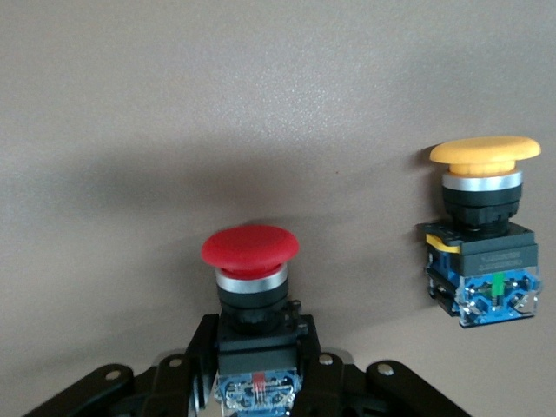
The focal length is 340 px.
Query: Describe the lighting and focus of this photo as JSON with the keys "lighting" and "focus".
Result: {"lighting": "dim, with soft shadows", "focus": "slightly soft"}
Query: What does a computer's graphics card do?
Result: It produces the images that are shown on the screen.
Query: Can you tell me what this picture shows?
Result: Two mushroom-shaped push buttons, one red and one yellow, are on a plain grey surface, with the black fingers of a gripper around the red one.
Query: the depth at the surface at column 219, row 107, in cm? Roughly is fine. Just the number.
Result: 14
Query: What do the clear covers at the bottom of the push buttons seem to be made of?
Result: They seem to be made of transparent plastic.
